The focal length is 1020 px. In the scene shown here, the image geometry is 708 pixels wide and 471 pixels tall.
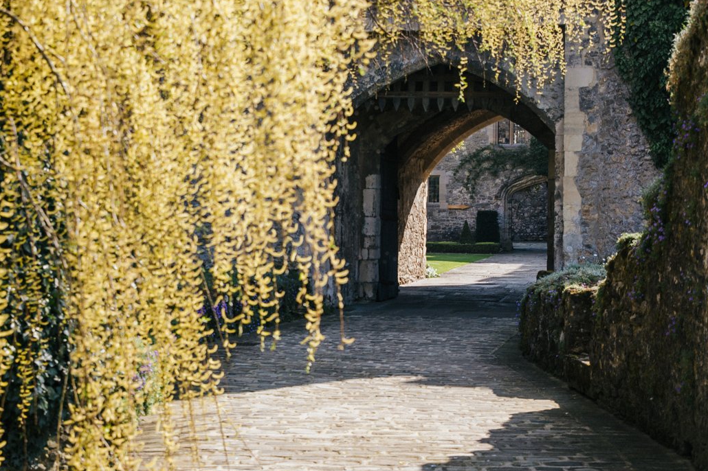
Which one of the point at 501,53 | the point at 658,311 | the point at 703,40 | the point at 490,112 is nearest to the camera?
the point at 703,40

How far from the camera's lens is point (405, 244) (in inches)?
912

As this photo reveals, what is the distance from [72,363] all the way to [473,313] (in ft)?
46.8

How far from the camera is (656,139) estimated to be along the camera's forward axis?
14252 mm

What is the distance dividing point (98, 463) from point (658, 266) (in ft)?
17.1

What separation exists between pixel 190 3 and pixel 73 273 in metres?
0.77

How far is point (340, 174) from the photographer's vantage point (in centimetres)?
1743

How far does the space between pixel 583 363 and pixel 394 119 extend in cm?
1023

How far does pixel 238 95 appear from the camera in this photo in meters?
2.68

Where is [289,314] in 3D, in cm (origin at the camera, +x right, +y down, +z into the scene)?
(-99, 121, 1557)

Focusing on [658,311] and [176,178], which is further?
[658,311]

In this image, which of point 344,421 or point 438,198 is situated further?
point 438,198

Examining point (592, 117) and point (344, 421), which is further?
point (592, 117)

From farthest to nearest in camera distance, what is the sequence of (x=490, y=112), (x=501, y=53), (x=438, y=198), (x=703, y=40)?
(x=438, y=198), (x=490, y=112), (x=501, y=53), (x=703, y=40)

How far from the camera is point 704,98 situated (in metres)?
5.74

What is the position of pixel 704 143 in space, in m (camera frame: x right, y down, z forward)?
(1.92, -0.51, 5.81)

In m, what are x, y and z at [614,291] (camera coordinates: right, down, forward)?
(2.01, 0.43, 8.12)

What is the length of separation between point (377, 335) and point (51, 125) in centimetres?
1090

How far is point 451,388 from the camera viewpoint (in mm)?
9272

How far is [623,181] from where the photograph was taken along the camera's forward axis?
14515mm

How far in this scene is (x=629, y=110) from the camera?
14.5 m

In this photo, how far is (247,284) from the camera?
9.92 ft

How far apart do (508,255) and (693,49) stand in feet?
106
